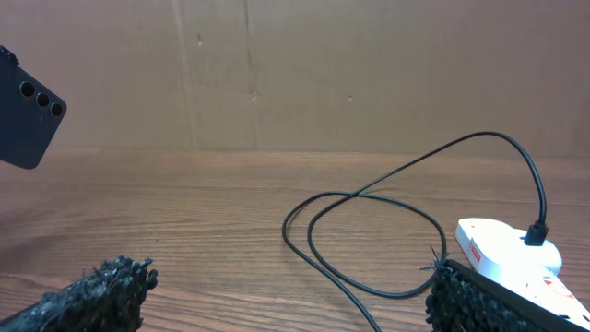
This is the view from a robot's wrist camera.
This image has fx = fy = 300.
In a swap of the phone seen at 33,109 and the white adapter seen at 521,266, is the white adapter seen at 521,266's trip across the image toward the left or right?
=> Left
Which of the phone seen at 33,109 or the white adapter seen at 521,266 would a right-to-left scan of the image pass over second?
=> The phone
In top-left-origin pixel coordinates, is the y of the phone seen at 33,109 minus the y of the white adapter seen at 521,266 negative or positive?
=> Negative
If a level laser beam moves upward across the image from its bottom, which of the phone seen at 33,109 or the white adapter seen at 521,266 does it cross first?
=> The white adapter
